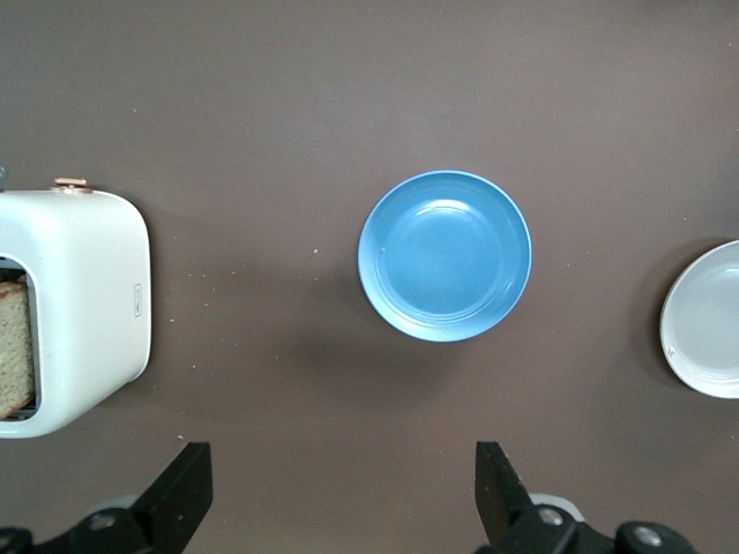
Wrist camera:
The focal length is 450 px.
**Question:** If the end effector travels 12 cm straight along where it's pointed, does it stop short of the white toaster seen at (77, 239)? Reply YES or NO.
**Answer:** YES

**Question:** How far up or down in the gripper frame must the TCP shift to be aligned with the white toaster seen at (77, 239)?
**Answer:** Move the gripper 7.9 cm up.

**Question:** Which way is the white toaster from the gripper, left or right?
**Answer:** left

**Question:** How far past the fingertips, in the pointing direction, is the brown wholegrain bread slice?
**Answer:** It's 21.7 cm.

